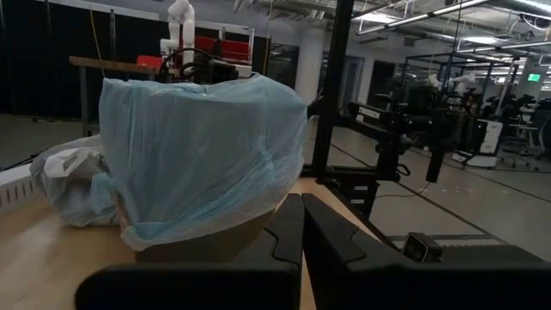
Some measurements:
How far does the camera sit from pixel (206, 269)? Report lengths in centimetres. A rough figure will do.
3

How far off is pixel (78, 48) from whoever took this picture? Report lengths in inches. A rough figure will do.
147

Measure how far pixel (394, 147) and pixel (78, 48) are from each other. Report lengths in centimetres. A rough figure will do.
448

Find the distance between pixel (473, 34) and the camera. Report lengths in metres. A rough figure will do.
5.01

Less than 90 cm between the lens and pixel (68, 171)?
yes

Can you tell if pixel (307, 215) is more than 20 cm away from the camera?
no

